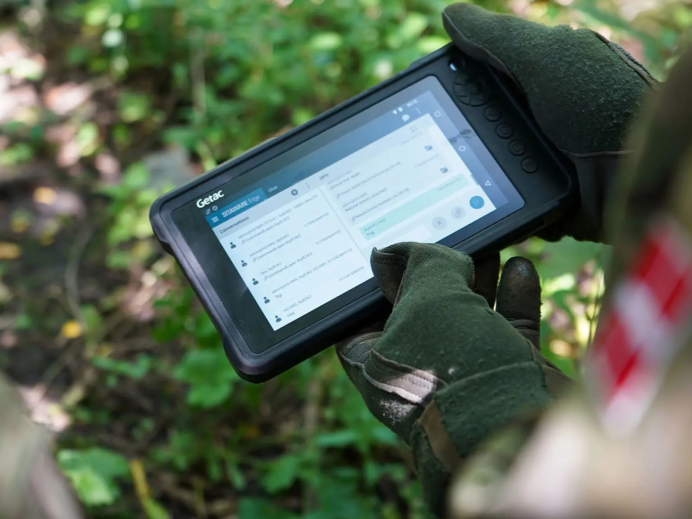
Tell me the distance between the camera and the green glove @ (448,357). Answer in mm. A rough figure will do. Spell it out. five hundred six millimetres
How far is it from the spot at pixel (330,125) over to the green leaf @ (93,474) in mm? A rough figure will do. Spell it out. three hundred seven millimetres
How far does the green leaf @ (93,474) lie from the point of view of this shot in mm? A rough figure will do. Spell it out. seven hundred twenty-five millimetres
For this image, is the rugged tablet less than 1000 millimetres away from the camera? yes
